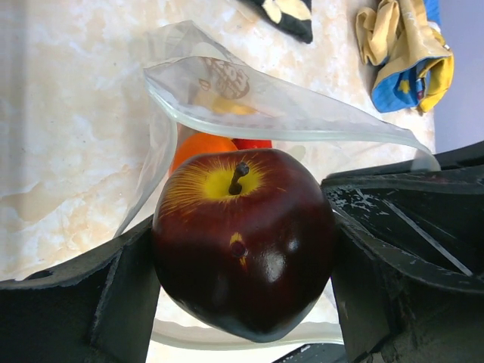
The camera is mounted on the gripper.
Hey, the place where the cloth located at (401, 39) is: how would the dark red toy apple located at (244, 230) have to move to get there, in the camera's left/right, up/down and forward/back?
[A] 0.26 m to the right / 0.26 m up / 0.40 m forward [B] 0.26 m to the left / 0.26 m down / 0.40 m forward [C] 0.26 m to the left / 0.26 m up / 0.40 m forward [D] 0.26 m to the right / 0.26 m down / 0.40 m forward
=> A
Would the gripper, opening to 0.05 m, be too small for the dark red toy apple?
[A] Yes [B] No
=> A
